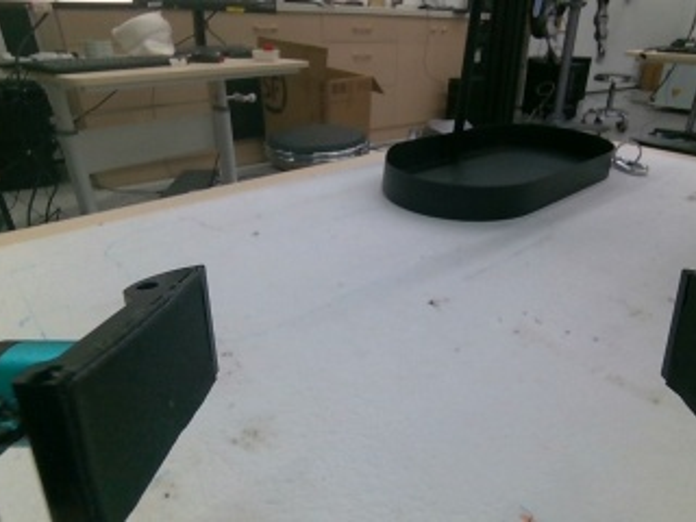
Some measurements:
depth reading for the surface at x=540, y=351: 230 mm
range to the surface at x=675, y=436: 179 mm
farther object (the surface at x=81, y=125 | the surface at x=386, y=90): the surface at x=386, y=90
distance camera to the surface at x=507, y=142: 588 mm
